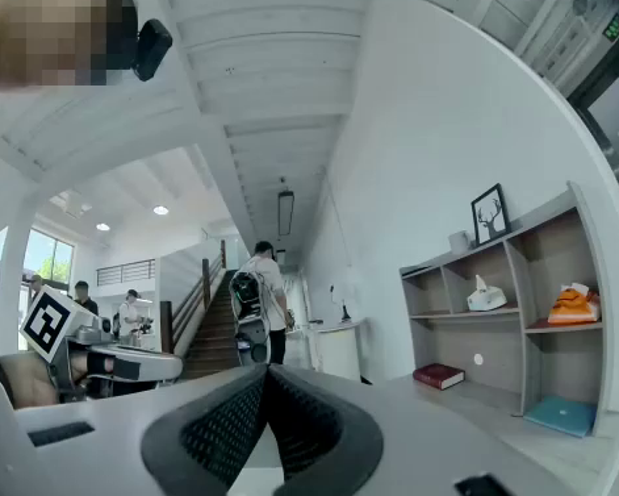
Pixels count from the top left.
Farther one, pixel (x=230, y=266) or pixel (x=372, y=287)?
Probably pixel (x=230, y=266).
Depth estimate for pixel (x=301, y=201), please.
Pixel (x=301, y=201) sits about 3.16 m away.
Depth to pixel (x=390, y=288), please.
Maybe 1.42 m.
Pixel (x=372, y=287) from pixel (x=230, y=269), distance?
Best guess: 5.23 m.
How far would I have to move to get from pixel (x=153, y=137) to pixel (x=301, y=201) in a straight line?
Best guess: 2.23 m.
